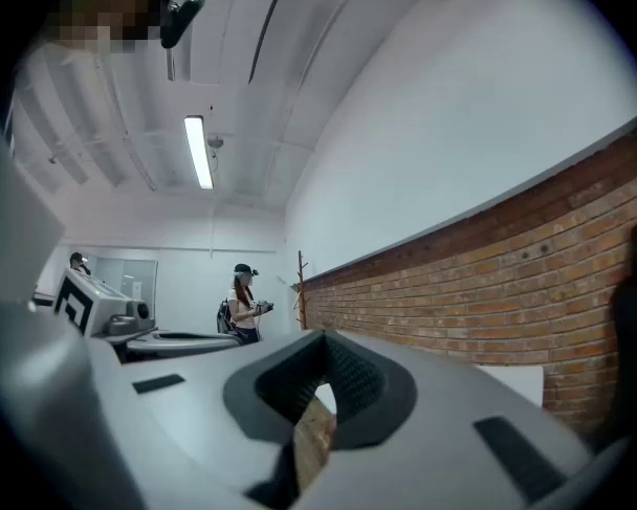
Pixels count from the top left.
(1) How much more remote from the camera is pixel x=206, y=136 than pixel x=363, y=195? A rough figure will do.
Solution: about 48 centimeters
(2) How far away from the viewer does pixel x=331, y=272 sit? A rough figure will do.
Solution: about 175 centimeters
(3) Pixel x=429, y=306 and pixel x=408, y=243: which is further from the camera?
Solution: pixel x=408, y=243
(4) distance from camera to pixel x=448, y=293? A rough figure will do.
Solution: about 63 centimeters
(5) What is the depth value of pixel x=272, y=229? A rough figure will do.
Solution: about 327 centimeters
